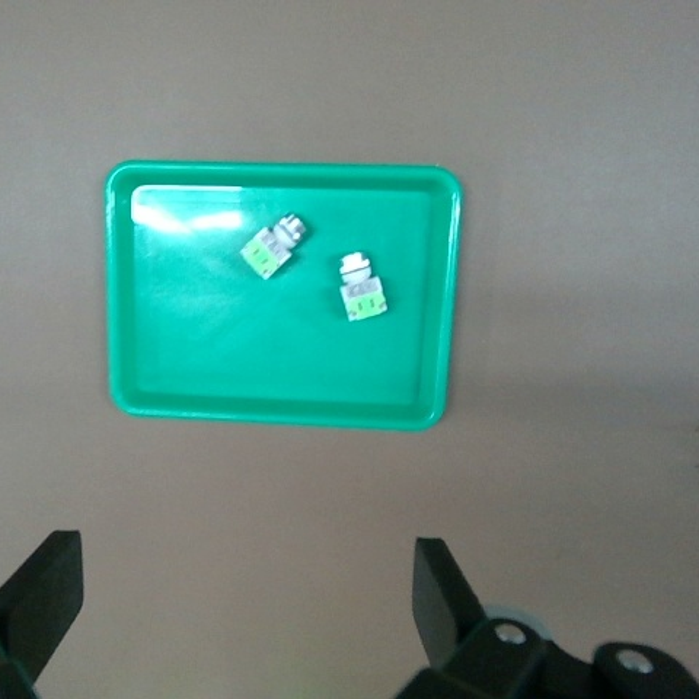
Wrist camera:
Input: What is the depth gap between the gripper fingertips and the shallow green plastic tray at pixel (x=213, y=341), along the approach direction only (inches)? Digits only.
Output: 16.7
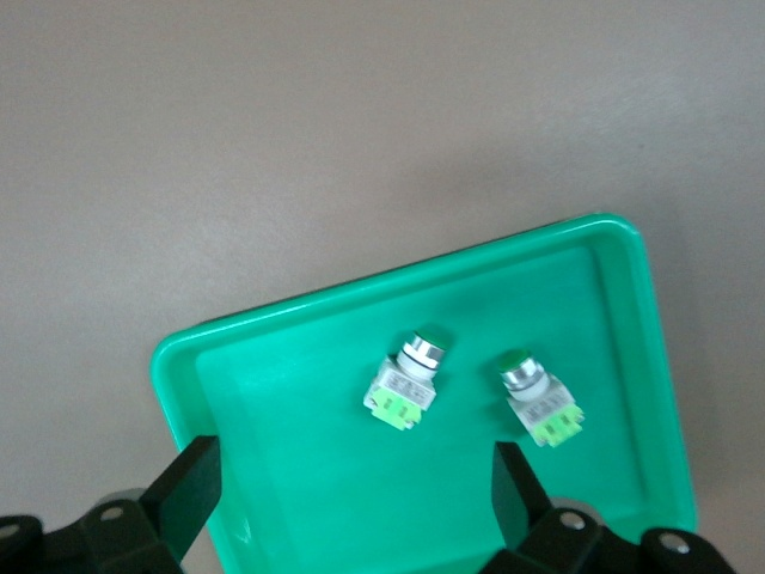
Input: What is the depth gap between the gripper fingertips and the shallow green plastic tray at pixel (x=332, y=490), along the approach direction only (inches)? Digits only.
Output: 6.9
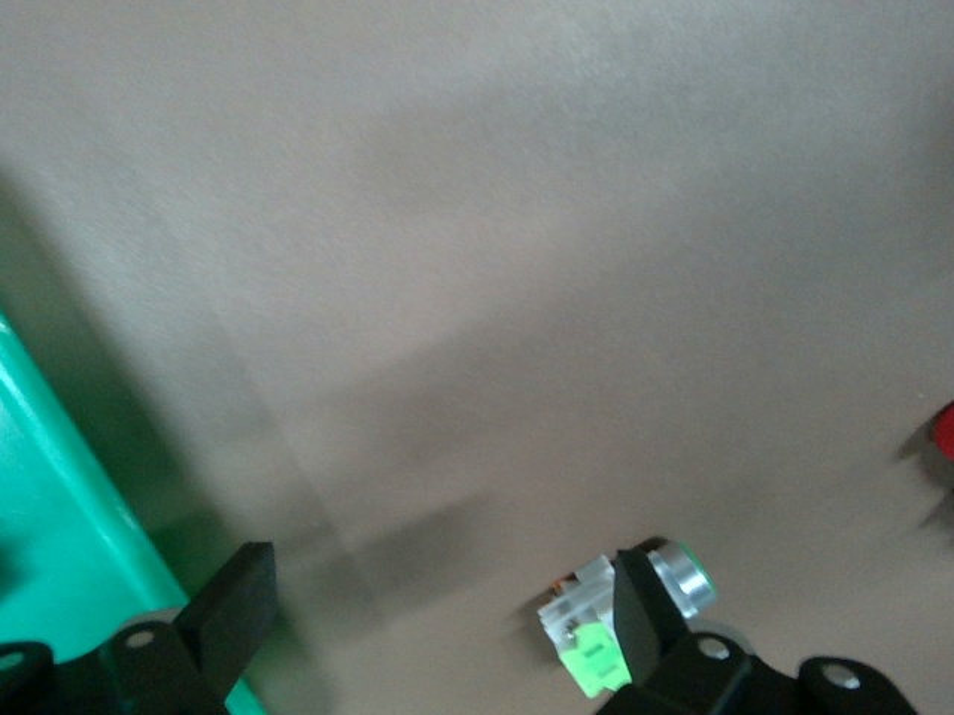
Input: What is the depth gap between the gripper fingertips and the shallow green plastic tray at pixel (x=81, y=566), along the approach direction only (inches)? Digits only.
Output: 1.2
